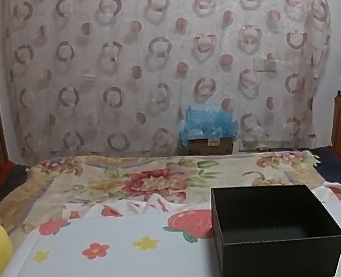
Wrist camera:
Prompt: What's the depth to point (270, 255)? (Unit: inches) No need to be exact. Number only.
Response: 11

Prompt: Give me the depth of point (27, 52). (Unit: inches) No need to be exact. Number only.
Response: 81

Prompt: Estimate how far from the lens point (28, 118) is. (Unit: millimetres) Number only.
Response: 2180

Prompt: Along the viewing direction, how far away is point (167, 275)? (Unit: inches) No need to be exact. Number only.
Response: 13

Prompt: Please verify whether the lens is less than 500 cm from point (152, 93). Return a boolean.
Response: True

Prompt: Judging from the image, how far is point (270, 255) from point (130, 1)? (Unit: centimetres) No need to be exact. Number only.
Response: 208

